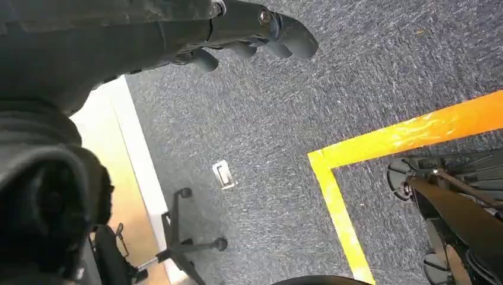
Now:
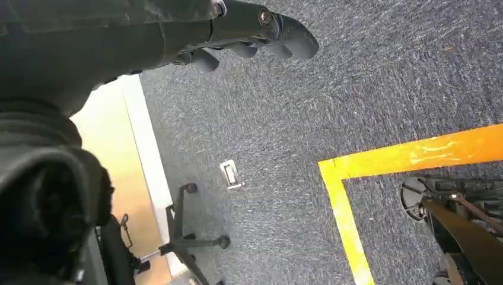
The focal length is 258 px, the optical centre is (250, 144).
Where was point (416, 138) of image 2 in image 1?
[397, 120]
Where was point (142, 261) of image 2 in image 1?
[140, 270]
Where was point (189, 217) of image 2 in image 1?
[185, 222]
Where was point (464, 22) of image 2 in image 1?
[432, 6]
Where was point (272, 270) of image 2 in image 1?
[270, 267]
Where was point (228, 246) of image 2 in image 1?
[226, 247]
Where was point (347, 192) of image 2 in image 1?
[337, 180]
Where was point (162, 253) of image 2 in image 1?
[159, 260]
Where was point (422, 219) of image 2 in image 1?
[409, 198]
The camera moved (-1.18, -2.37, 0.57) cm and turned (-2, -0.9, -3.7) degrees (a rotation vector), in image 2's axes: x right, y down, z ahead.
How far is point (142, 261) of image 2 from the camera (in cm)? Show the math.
Match in image 1: (140, 270)
Lens distortion: small
Without the rotation = (140, 270) rotated by (2, 0.9, 3.7) degrees = (139, 251)
Parallax in y = 251 − 261 = -10 px
Pixels from centre = 251 − 144 = 107 px
Depth = (focal length × move down − pixels from centre × move ahead) ÷ parallax = (258 × (-2.37) − 107 × 0.57) ÷ (-10) = (-611.46 − 60.99) ÷ (-10) = -672.45 ÷ (-10) = 67.2 cm
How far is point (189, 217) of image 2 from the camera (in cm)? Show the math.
Match in image 1: (185, 222)
Lens distortion: small
Without the rotation = (185, 222) rotated by (2, 0.9, 3.7) degrees = (185, 208)
Parallax in y = 208 − 217 = -9 px, too small to triangulate
Depth by eye ≈ 73.0 cm
